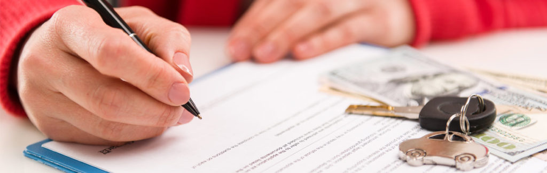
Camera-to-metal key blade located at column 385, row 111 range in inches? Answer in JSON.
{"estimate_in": 15.6}
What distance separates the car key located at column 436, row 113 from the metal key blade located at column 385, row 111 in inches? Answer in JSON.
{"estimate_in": 1.2}
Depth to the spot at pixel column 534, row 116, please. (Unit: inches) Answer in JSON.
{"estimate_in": 15.1}
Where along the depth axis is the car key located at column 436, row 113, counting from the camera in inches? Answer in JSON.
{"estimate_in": 14.7}
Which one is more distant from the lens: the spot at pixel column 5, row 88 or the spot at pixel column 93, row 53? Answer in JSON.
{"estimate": "spot at pixel column 5, row 88"}
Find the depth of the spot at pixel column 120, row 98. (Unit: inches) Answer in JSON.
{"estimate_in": 14.0}
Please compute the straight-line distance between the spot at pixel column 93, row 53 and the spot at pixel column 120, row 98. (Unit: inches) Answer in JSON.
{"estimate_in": 1.1}
